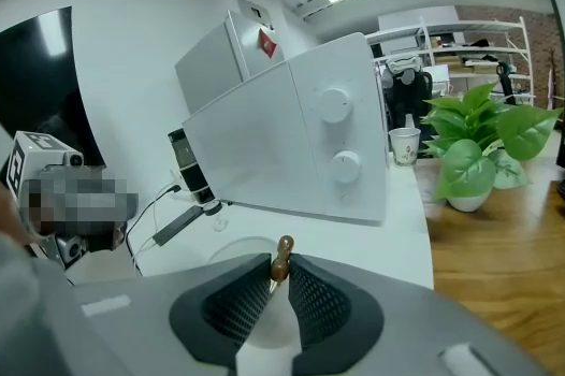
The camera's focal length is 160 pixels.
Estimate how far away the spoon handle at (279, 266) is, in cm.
11.2
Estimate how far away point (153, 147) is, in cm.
82.8
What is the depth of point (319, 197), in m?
0.259
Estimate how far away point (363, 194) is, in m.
0.213
